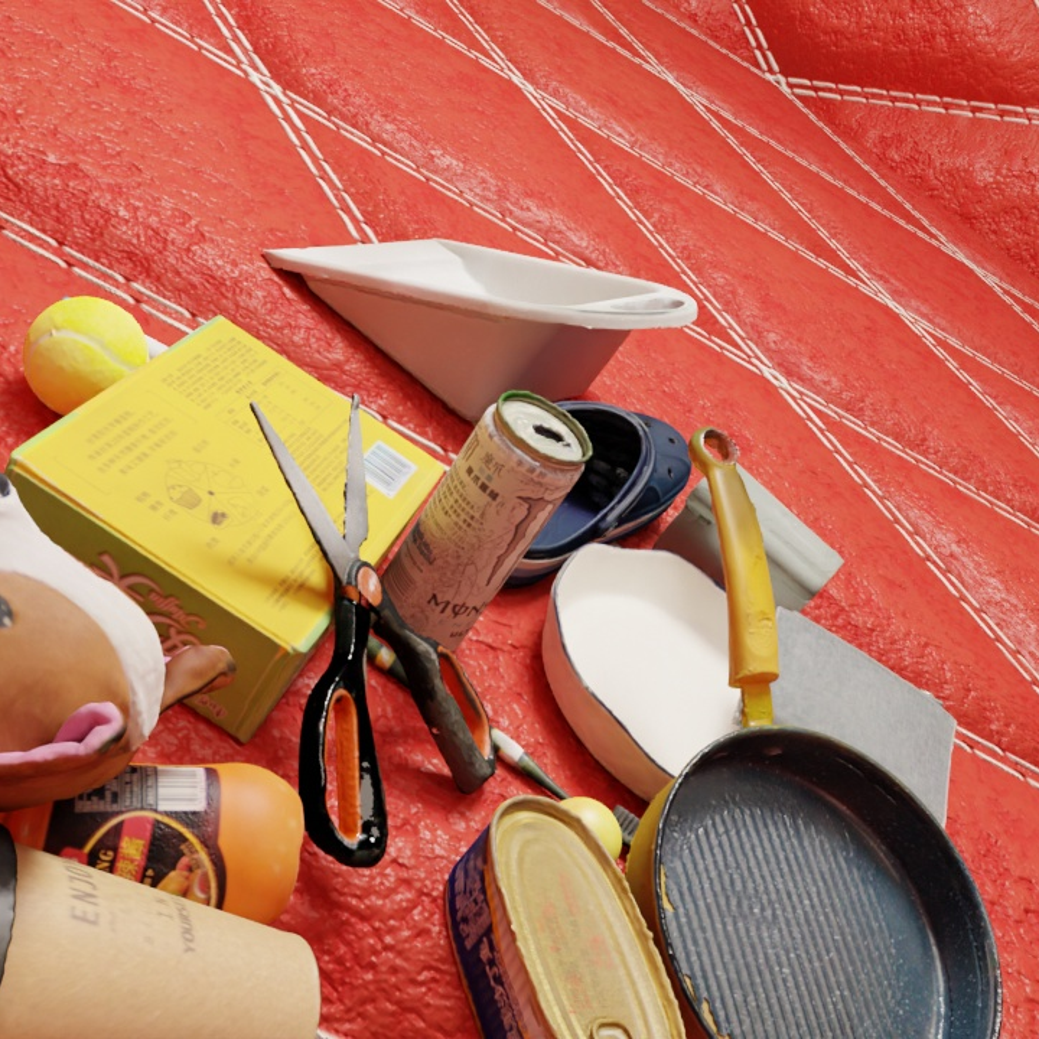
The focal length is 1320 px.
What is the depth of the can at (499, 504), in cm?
69.7
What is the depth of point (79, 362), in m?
0.675
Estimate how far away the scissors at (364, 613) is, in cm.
60.2
